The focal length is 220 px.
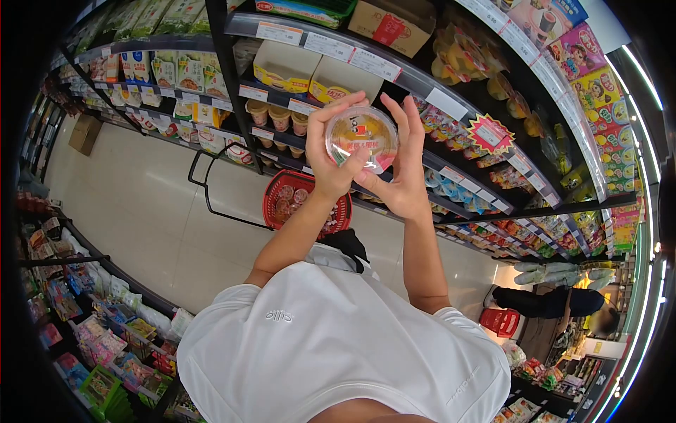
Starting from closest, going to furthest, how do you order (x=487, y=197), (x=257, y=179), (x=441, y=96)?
(x=441, y=96) → (x=487, y=197) → (x=257, y=179)

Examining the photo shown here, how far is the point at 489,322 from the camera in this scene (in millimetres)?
1622

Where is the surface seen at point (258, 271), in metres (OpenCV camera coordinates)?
(-0.166, 0.113, 0.376)

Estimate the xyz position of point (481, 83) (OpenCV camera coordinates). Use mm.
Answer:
(370, -348, 423)

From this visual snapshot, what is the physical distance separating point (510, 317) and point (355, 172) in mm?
2485

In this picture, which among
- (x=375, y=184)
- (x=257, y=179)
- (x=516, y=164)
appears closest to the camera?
(x=375, y=184)

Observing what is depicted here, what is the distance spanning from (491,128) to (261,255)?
56.3 centimetres

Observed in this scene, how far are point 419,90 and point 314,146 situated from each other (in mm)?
271

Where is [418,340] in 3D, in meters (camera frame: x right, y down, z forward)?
(0.087, 0.154, 0.215)

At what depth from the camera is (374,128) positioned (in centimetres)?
25.7

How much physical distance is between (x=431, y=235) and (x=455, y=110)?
0.281 metres

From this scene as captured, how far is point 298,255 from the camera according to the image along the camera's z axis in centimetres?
37.8

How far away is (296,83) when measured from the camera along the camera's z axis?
1.530 ft

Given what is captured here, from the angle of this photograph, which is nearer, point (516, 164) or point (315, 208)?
point (315, 208)

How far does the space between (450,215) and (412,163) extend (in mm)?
1119

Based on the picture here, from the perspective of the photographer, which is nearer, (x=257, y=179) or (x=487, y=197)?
(x=487, y=197)

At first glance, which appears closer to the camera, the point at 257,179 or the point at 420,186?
the point at 420,186

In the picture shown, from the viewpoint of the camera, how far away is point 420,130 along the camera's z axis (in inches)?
8.85

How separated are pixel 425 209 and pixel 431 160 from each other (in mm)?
420

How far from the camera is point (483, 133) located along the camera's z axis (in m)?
0.405

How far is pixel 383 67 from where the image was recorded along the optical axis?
33.7 cm

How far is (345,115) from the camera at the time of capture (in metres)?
0.250

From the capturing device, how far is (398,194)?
252mm
